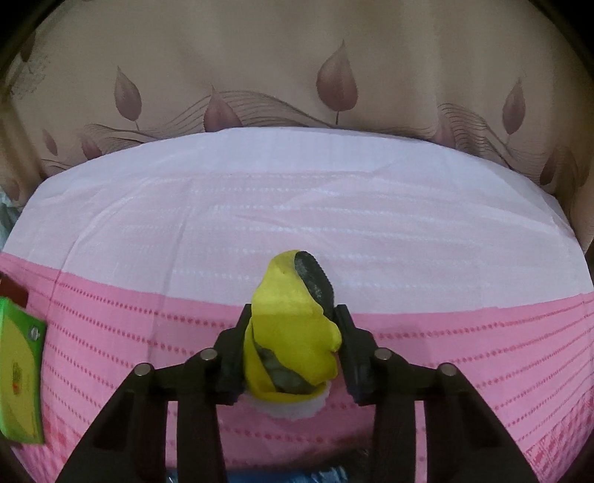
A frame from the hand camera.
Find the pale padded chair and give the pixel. This image doesn't seem to have a pale padded chair in it.
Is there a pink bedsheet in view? yes
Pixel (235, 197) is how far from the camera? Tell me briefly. Depth: 7.5 inches.
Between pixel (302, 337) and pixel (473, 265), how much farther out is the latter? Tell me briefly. Roughly 2.5 inches farther from the camera.
